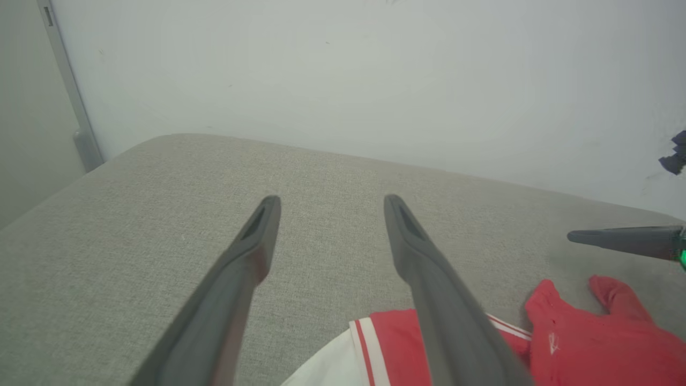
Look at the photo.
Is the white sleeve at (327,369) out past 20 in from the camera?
Nope.
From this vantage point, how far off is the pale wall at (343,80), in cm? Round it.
Roughly 56 cm.
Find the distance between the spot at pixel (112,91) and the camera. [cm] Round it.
Roughly 62 cm.
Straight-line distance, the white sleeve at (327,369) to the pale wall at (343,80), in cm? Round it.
Roughly 52 cm.
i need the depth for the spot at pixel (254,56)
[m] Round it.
Roughly 0.55 m.
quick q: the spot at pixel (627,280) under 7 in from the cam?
Nope.
